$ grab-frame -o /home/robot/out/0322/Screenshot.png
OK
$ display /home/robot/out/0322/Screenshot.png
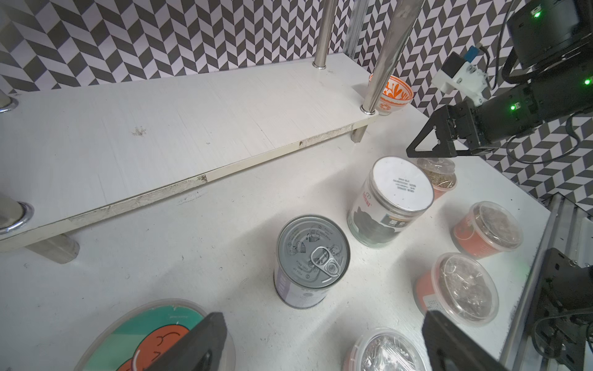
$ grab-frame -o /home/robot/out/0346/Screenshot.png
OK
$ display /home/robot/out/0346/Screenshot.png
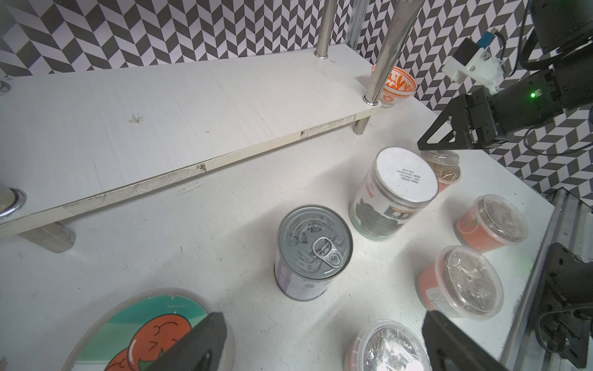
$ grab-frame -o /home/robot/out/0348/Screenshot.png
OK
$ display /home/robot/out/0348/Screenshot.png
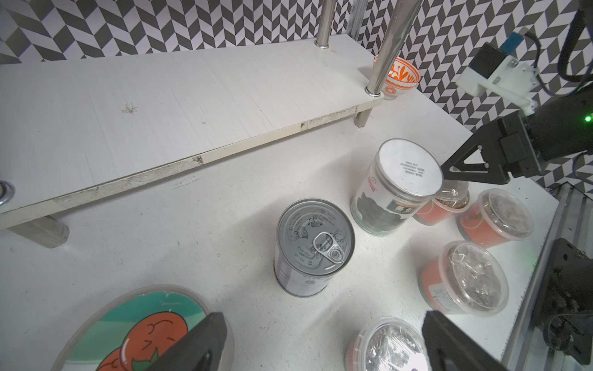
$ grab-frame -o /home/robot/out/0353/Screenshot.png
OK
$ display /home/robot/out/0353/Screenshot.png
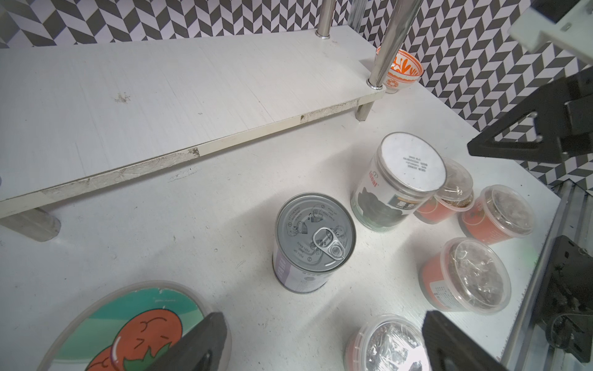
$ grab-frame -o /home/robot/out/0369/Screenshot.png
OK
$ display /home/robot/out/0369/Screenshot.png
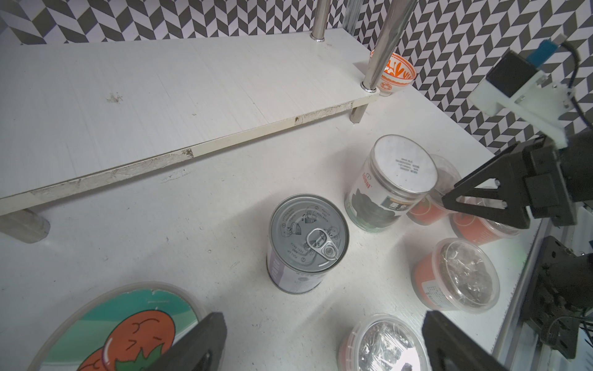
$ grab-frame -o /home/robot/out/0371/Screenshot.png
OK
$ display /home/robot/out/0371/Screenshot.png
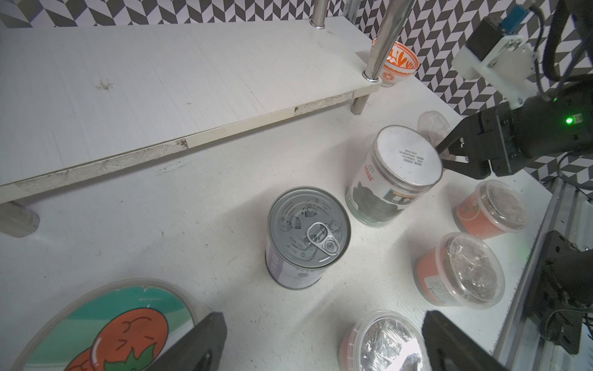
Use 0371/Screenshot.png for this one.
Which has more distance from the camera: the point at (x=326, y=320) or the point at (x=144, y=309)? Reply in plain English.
The point at (x=326, y=320), by depth.

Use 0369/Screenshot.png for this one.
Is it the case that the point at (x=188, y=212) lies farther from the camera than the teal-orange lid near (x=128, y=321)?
Yes

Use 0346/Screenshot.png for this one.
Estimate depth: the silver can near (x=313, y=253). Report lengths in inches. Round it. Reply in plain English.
8 inches or so.

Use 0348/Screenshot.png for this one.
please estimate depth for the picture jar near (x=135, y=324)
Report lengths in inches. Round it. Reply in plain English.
It's about 5 inches away.

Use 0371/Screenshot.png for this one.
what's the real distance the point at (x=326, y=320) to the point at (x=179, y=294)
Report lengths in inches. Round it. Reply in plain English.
About 6 inches, straight-line.

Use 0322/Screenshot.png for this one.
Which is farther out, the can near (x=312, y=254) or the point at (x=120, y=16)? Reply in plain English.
My answer is the point at (x=120, y=16).

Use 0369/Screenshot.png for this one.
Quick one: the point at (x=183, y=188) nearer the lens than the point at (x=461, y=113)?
Yes

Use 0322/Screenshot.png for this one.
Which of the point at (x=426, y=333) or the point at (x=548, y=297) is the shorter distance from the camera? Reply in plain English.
The point at (x=426, y=333), I think.

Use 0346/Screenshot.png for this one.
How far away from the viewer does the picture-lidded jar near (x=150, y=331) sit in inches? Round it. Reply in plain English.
It's 5 inches away.

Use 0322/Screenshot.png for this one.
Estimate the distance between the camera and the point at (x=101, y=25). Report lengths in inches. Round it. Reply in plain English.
Maybe 13 inches.

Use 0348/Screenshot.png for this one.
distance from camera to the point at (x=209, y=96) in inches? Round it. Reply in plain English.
11 inches.

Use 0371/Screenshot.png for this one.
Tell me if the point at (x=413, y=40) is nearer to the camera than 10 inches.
No

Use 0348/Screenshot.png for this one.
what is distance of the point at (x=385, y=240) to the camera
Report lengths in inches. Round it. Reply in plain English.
Around 12 inches.

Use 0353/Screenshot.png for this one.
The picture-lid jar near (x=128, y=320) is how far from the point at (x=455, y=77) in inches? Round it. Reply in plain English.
29 inches

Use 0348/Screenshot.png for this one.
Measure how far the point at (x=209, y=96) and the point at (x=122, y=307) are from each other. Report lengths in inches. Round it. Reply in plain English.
Best guess: 10 inches.

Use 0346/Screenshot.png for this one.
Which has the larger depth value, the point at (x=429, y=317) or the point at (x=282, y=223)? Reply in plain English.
The point at (x=282, y=223) is further away.

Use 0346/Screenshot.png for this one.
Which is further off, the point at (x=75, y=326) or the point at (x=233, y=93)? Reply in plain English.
The point at (x=233, y=93) is further.

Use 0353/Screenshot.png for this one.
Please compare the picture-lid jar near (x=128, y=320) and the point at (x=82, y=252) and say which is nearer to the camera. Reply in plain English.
Looks like the picture-lid jar near (x=128, y=320).

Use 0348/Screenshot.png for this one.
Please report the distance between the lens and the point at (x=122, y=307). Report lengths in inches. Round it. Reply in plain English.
5 inches or so.

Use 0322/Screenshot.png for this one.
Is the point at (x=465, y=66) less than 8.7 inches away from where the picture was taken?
No

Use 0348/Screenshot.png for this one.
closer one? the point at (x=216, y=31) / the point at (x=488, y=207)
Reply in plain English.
Closer: the point at (x=488, y=207)

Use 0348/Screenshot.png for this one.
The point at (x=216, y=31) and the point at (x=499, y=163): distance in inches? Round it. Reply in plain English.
approx 22 inches

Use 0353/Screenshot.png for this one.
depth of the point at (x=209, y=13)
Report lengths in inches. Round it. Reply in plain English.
Around 16 inches.

